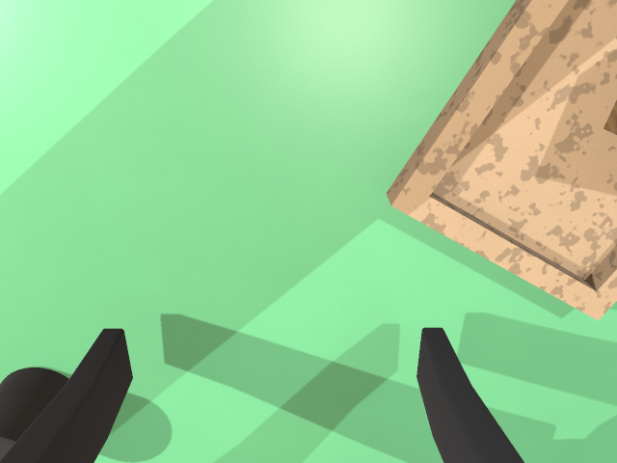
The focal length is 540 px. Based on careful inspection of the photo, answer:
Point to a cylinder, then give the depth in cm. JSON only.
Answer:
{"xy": [25, 401], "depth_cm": 17.1}

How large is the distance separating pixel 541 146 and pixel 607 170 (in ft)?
0.072

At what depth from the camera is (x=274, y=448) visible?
0.203 meters

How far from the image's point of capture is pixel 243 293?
17.5 cm

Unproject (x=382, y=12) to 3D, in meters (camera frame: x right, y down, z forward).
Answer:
(0.019, -0.057, 0.141)

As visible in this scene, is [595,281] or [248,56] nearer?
[248,56]

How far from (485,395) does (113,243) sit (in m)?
0.139

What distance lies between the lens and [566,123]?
15.0cm

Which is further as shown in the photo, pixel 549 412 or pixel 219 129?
pixel 549 412

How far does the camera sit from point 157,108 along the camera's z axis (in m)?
0.150

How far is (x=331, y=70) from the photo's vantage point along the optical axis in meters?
0.147

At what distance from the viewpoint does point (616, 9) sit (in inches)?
5.44

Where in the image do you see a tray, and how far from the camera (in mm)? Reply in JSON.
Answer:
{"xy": [530, 153], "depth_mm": 154}

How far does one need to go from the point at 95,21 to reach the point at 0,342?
11.2 cm

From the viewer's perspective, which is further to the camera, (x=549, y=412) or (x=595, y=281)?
(x=549, y=412)

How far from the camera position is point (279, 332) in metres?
0.181

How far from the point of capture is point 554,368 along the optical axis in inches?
7.44

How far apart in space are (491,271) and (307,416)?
84 millimetres

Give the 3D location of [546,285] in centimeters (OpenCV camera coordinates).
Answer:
(7.2, 1.6, 16.3)
